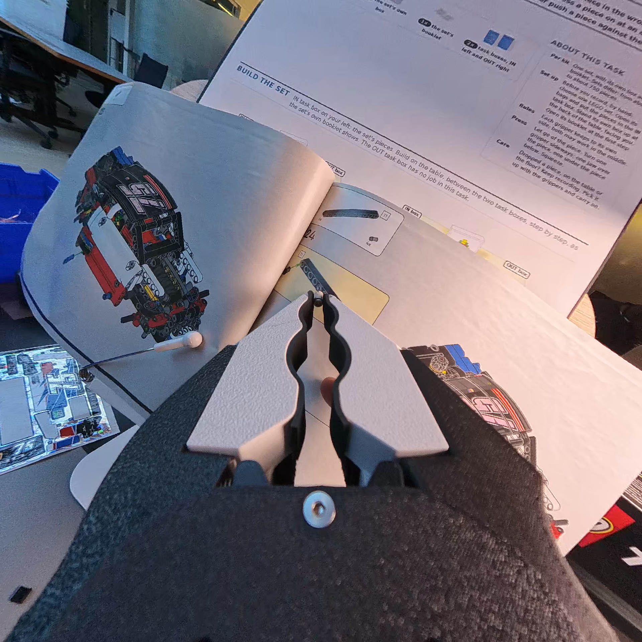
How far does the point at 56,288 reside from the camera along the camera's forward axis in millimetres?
201

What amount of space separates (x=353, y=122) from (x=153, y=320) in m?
0.185

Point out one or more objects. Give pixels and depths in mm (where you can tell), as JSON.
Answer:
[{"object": "open instruction booklet", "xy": [194, 208], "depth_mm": 172}, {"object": "small dark pin", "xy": [317, 299]}]

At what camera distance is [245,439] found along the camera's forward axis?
65mm

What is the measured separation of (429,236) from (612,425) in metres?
0.155

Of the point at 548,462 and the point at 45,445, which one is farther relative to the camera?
the point at 45,445

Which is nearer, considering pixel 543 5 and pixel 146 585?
pixel 146 585

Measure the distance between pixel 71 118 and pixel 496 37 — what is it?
4.391 metres

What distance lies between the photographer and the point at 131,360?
176 mm

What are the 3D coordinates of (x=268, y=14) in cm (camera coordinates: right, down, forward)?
(-3.7, -21.7, 19.1)

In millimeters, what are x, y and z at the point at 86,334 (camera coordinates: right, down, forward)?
(-163, 9, 186)

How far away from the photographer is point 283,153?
0.503 feet

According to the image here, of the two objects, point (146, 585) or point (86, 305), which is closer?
point (146, 585)

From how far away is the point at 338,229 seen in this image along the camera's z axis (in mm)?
162

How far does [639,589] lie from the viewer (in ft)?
0.565

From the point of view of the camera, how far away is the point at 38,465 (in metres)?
0.262

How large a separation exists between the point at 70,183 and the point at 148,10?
241.41 inches

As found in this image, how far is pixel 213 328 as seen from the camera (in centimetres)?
16.5
